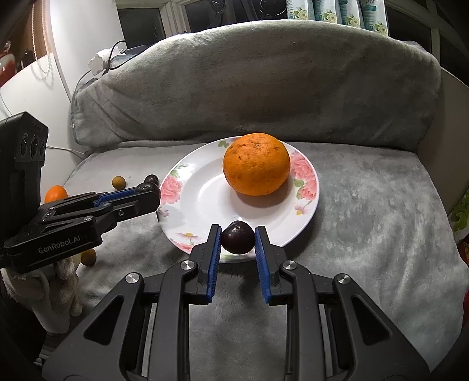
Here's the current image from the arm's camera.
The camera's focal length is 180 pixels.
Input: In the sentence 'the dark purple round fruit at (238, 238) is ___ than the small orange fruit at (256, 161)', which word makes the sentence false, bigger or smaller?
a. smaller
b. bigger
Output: b
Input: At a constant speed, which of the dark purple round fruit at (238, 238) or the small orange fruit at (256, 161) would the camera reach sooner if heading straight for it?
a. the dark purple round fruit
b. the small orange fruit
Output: a
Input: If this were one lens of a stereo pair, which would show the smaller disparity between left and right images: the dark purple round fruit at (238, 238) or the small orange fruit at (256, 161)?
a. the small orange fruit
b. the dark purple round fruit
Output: a
